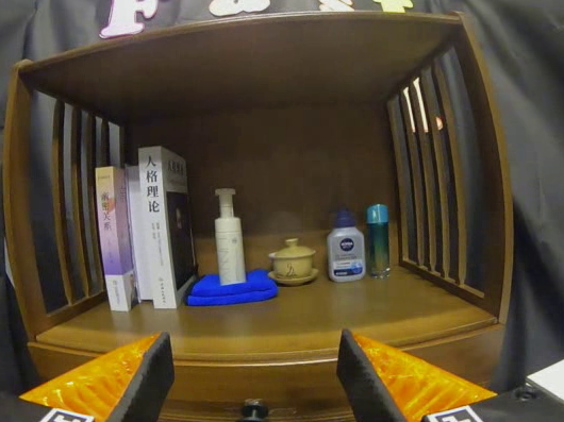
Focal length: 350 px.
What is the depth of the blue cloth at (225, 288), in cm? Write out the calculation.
Physical size ≈ 12.6 cm
Edge pixels: (190, 292), (274, 283)
Apparent size = sqrt((274 - 190)^2 + (292 - 283)^2) = 84 px
Depth = focal length * physical size / apparent size = 350 * 12.6 / 84 = 52.5 cm
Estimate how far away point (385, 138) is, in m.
0.65
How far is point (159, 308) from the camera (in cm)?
46.8
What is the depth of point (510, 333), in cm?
83.8
